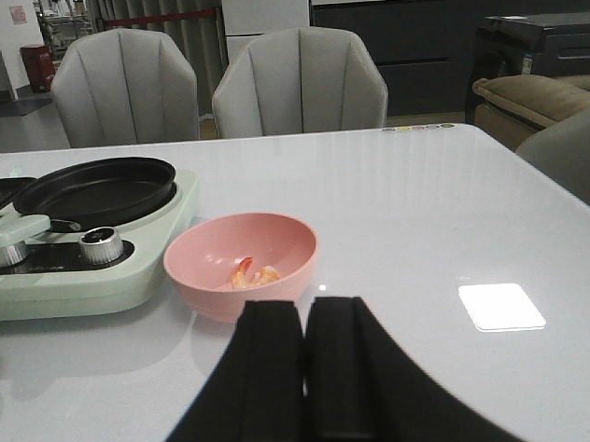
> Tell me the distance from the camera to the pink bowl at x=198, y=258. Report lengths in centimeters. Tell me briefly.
42.9 cm, roughly.
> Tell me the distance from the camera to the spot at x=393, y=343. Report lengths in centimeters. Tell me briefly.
9.1 cm, roughly.
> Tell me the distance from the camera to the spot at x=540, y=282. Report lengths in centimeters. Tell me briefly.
42.6 cm, roughly.
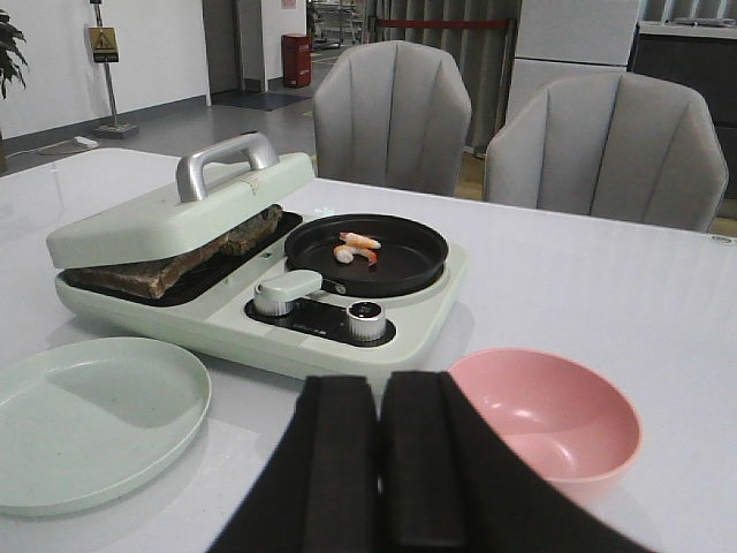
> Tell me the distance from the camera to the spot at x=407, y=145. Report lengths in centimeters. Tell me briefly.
181.8 cm, roughly.
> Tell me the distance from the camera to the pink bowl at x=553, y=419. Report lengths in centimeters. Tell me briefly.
43.9 cm, roughly.
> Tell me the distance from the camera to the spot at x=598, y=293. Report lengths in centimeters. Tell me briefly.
65.8 cm, roughly.
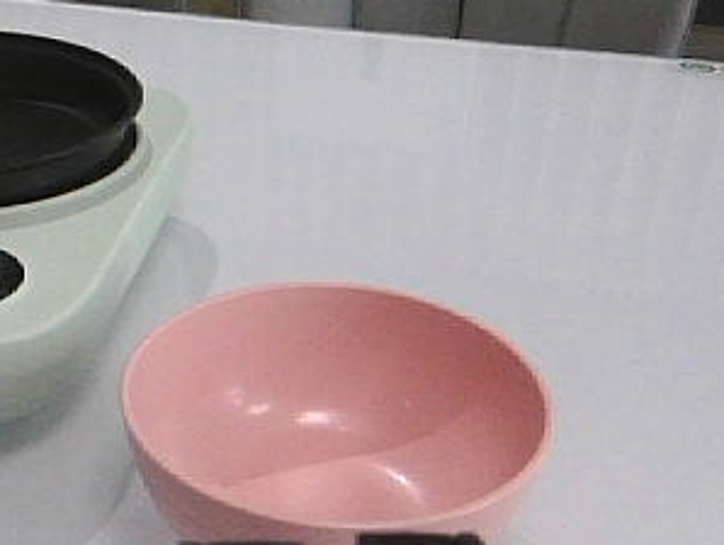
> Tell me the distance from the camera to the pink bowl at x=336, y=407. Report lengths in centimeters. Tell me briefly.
43.7 cm, roughly.
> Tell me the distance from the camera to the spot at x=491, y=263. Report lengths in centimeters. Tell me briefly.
57.9 cm, roughly.
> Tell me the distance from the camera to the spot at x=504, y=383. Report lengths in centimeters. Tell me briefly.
40.0 cm, roughly.
